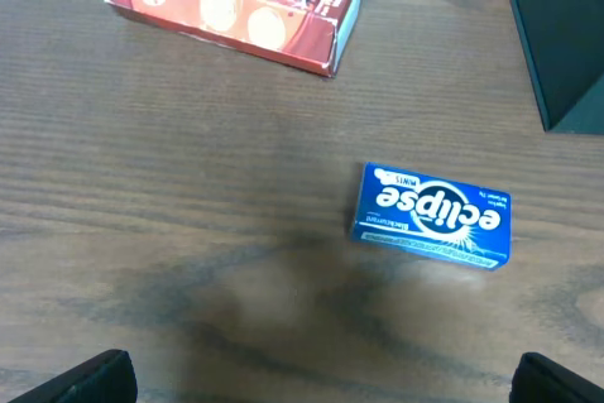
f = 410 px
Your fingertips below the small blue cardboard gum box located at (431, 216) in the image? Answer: yes
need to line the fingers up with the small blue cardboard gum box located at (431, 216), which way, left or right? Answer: right
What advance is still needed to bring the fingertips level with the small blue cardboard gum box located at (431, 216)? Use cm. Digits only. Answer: 11.0
